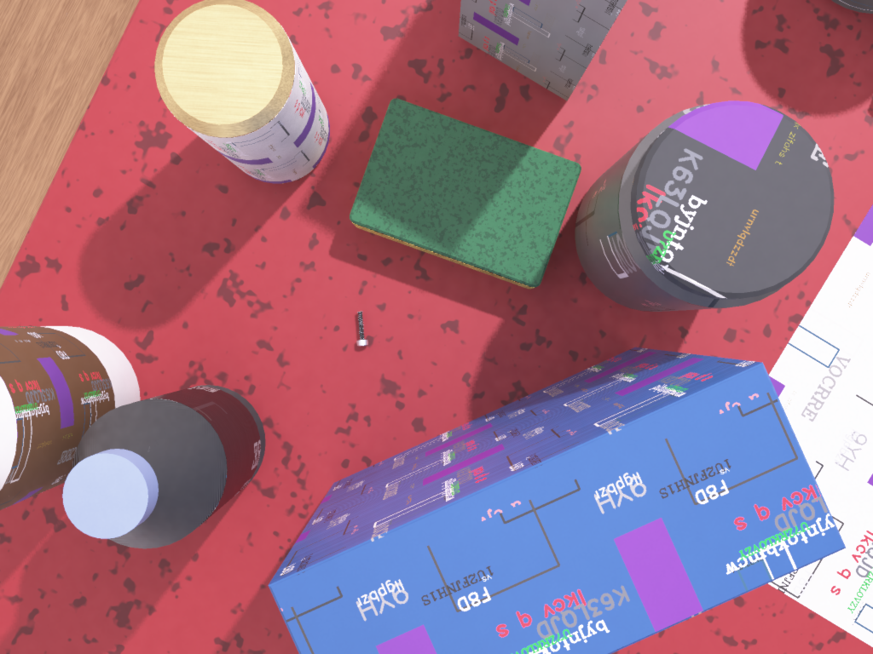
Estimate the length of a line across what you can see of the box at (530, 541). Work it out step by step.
Physical size ≈ 16.7 cm
Edge pixels: (297, 647), (790, 425)
Apparent size = √((790 - 297)² + (647 - 425)²) = 541 px
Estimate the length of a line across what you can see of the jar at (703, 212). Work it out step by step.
Physical size ≈ 7.6 cm
Edge pixels: (644, 137), (770, 295)
Apparent size = √((770 - 644)² + (295 - 137)²) = 202 px
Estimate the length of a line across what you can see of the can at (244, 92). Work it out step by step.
Physical size ≈ 5.0 cm
Edge pixels: (206, 141), (288, 38)
Apparent size = √((288 - 206)² + (141 - 38)²) = 132 px
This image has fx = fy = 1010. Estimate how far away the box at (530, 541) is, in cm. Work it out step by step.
Depth = focal length · physical size / apparent size = 1010 · 16.7 / 541 = 31.2 cm
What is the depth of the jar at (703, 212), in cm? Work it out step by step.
Depth = focal length · physical size / apparent size = 1010 · 7.6 / 202 = 38.0 cm
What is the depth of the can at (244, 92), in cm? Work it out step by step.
Depth = focal length · physical size / apparent size = 1010 · 5.0 / 132 = 38.3 cm
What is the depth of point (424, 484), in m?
0.37
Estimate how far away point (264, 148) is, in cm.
41.4
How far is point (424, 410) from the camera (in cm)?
51.1
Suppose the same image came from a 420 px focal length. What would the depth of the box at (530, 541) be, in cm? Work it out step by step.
Depth = focal length · physical size / apparent size = 420 · 16.7 / 541 = 13.0 cm
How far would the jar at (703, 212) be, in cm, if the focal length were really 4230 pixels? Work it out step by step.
Depth = focal length · physical size / apparent size = 4230 · 7.6 / 202 = 159.1 cm
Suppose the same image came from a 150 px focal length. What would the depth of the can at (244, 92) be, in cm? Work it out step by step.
Depth = focal length · physical size / apparent size = 150 · 5.0 / 132 = 5.7 cm
